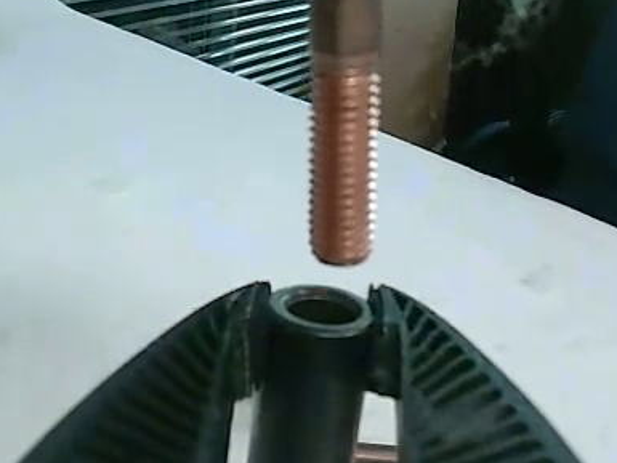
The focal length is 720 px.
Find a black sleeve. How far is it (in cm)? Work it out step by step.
Position in the image: (308, 407)
Edge pixels: (259, 402), (361, 405)
Apparent size = √((361 − 259)² + (405 − 402)²) = 102 px
Real size ≈ 1.8 cm
Depth = focal length × real size / apparent size = 720 × 1.8 / 102 = 12.7 cm
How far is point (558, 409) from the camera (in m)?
0.316
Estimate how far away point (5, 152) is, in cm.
43.8
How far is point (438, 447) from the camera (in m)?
0.090
